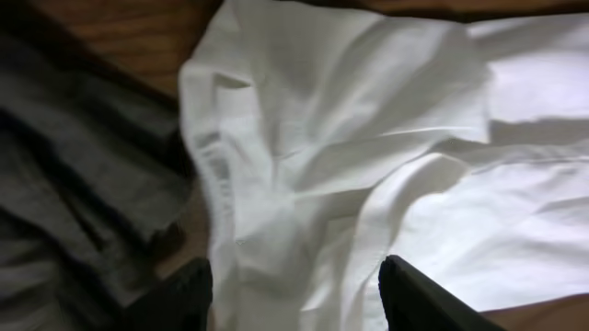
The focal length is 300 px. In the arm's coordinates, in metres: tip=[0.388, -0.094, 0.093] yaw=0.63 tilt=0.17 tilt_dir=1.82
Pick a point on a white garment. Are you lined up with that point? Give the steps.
White garment: at (356, 157)
Spot straight below the gripper: (285, 182)
Error right in the picture ≈ 0.037 m
Error up in the picture ≈ 0.017 m
Picture right, in the arm's axes = (cos(yaw), sin(yaw)) = (cos(0.63), sin(0.63)) = (0.808, 0.589)
Picture up, in the arm's axes = (-sin(yaw), cos(yaw)) = (-0.589, 0.808)
Move = error right × picture right + error up × picture up = 0.037 × (0.808, 0.589) + 0.017 × (-0.589, 0.808) = (0.020, 0.036) m
Target = tip + move = (0.388, -0.094) + (0.020, 0.036) = (0.408, -0.058) m
Distance to move = √(0.020² + 0.036²) = 0.041 m
Lined up (within 0.02 m)? 0.041 ≥ 0.02, so no
